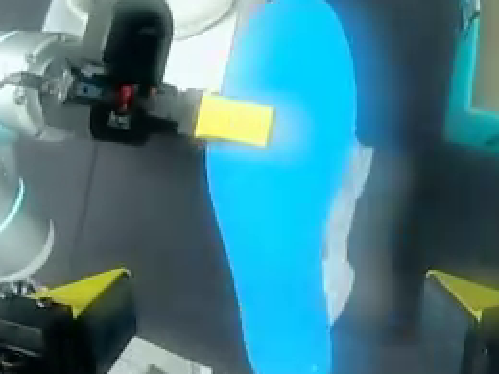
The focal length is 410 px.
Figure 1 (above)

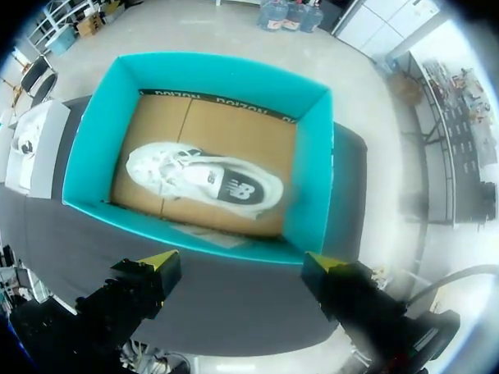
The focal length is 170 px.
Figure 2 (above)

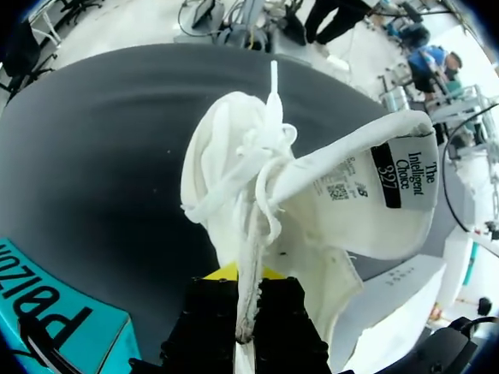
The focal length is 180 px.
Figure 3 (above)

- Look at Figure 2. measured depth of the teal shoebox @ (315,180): 27.0 cm
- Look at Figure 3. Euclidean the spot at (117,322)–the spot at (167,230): 15.0 cm
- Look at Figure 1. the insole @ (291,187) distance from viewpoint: 22.4 cm
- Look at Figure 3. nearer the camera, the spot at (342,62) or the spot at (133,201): The spot at (133,201)
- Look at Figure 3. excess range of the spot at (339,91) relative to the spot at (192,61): 5.5 cm
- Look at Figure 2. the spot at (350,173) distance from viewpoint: 41.2 cm
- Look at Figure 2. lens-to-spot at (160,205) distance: 32.0 cm
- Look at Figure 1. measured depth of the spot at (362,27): 53.8 cm
